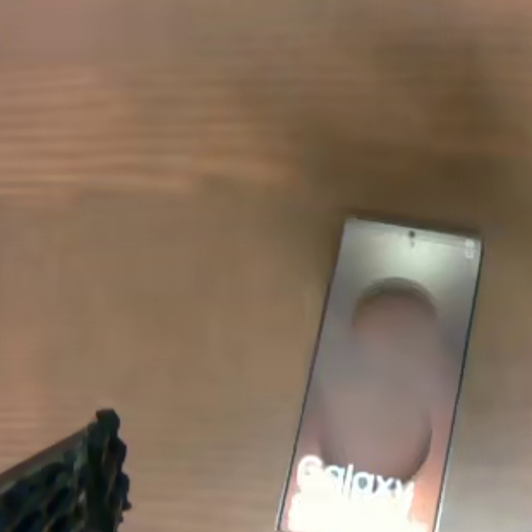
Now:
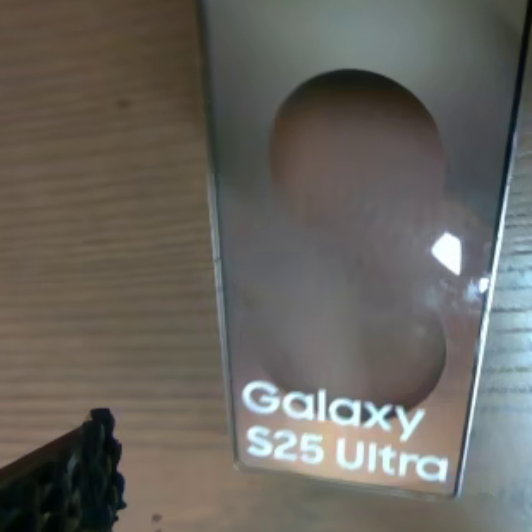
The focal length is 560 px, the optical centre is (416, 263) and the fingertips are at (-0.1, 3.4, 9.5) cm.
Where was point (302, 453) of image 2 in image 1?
[328, 516]
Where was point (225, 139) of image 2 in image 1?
[332, 302]
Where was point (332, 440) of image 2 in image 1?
[350, 505]
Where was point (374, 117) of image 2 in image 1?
[408, 309]
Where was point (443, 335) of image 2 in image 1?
[431, 428]
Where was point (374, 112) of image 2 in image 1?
[408, 307]
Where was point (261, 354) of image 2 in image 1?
[318, 436]
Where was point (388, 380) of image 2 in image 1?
[394, 460]
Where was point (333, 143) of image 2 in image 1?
[386, 316]
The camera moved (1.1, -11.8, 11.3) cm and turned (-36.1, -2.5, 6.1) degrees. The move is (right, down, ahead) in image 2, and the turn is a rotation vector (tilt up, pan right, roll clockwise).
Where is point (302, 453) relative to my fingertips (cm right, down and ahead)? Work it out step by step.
In image 1: (328, 516)
Lens distortion: small
Without the rotation = (328, 516) rotated by (36.1, 2.5, -6.1) degrees = (366, 152)
Parallax in y = 152 - 453 = -301 px
Pixels from centre = 152 - 263 = -111 px
Depth = (focal length * move down - pixels from centre * move ahead) / parallax = (560 * (-11.8) - (-111) * 11.3) / (-301) = (-6608 - (-1254.3)) / (-301) = -5353.7 / (-301) = 17.8 cm
Right of the camera = (x - centre x) * depth / focal length = (302 - 416) * 17.8 / 560 = -3.6 cm
Down from the camera = (y - centre y) * depth / focal length = (453 - 263) * 17.8 / 560 = 6.0 cm
Offset = (right, down, depth) - fingertips = (-3.6, 6.0, 17.8) - (-0.1, 3.4, 9.5) = (-3.5, 2.6, 8.3) cm
Between the fingers? no
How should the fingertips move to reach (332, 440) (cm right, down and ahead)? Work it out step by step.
In image 1: (350, 505)
Lens distortion: small
Without the rotation = (350, 505) rotated by (36.1, 2.5, -6.1) degrees = (384, 141)
Parallax in y = 141 - 440 = -299 px
Pixels from centre = 141 - 263 = -122 px
Depth = (focal length * move down - pixels from centre * move ahead) / parallax = (560 * (-11.8) - (-122) * 11.3) / (-299) = (-6608 - (-1378.6)) / (-299) = -5229.4 / (-299) = 17.5 cm
Right of the camera = (x - centre x) * depth / focal length = (332 - 416) * 17.5 / 560 = -2.6 cm
Down from the camera = (y - centre y) * depth / focal length = (440 - 263) * 17.5 / 560 = 5.5 cm
Offset = (right, down, depth) - fingertips = (-2.6, 5.5, 17.5) - (-0.1, 3.4, 9.5) = (-2.5, 2.1, 8.0) cm
Between the fingers? no
